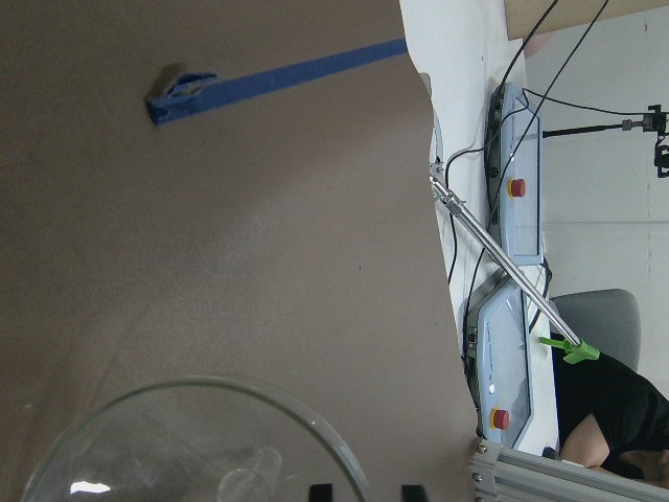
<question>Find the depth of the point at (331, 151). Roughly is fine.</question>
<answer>28 centimeters</answer>
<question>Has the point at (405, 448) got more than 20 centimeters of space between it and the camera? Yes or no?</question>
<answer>Yes</answer>
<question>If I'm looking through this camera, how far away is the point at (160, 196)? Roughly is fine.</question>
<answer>19 centimeters</answer>
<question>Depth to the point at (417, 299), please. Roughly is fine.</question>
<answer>37 centimeters</answer>
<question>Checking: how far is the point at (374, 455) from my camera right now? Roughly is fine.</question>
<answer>32 centimeters</answer>
